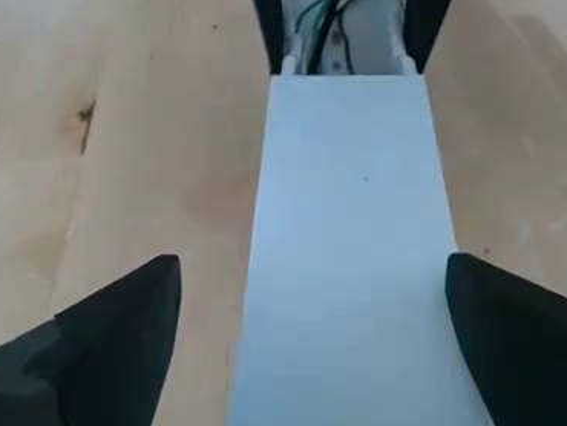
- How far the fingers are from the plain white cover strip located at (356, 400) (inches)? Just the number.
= 1.0
